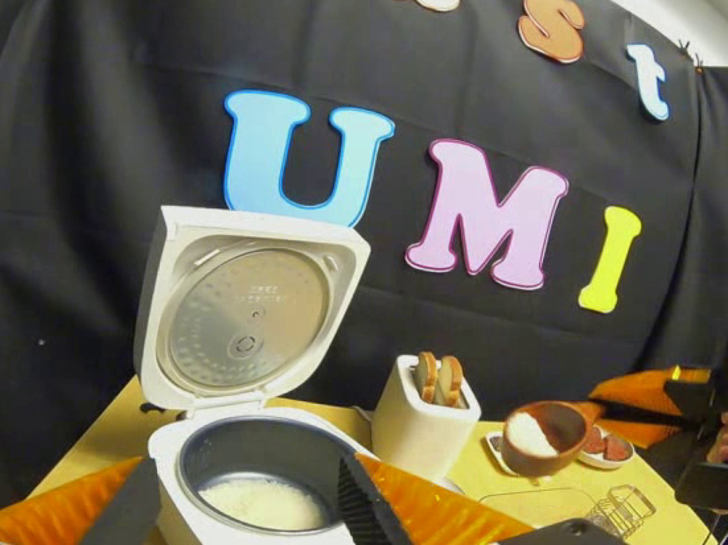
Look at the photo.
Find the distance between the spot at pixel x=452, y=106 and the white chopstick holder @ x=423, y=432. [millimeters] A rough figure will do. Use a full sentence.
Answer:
The white chopstick holder @ x=423, y=432 lies at a distance from the spot at pixel x=452, y=106 of about 702 mm.
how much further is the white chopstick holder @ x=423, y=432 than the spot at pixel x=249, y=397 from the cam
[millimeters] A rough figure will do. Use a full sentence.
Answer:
In this image, the white chopstick holder @ x=423, y=432 is behind the spot at pixel x=249, y=397 by roughly 114 mm.
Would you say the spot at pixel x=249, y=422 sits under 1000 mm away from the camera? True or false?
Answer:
True.
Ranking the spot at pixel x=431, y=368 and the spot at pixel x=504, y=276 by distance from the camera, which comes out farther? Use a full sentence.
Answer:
For the spot at pixel x=431, y=368 versus the spot at pixel x=504, y=276, the deeper object is the spot at pixel x=504, y=276.
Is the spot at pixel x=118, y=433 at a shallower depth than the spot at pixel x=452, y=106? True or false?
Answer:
True.
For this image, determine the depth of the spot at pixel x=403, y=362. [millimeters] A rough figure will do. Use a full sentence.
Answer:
Seen from the camera, the spot at pixel x=403, y=362 lies at a depth of 743 mm.
